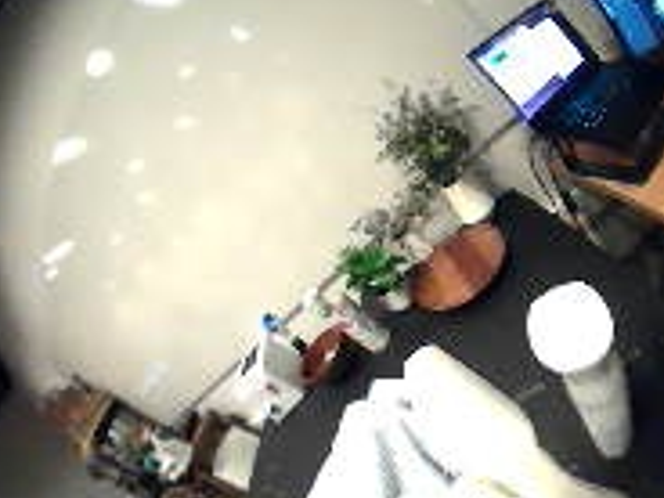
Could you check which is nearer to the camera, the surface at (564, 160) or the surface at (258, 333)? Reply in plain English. Between the surface at (258, 333) and the surface at (564, 160), the nearer to the camera turns out to be the surface at (564, 160).
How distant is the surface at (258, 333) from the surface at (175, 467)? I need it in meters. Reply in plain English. The surface at (258, 333) lies at a distance from the surface at (175, 467) of about 0.99 meters.
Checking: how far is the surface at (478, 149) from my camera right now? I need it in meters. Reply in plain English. The scene depth at the surface at (478, 149) is 0.72 meters.
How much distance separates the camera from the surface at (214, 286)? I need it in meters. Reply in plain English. The surface at (214, 286) has a depth from the camera of 1.08 meters.
